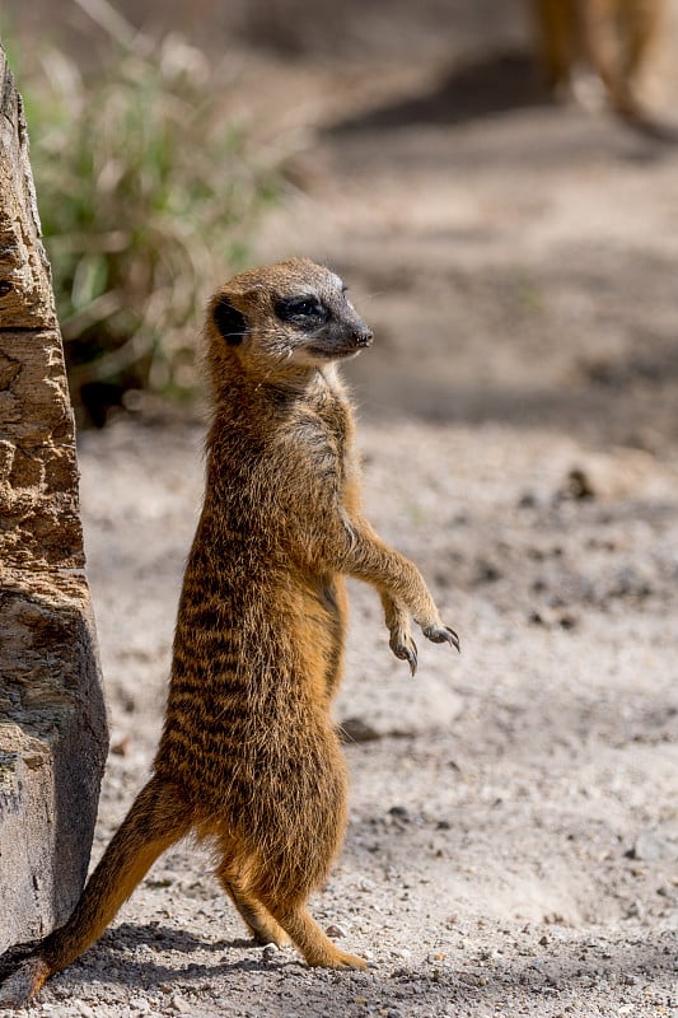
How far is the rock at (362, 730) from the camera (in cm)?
757.0
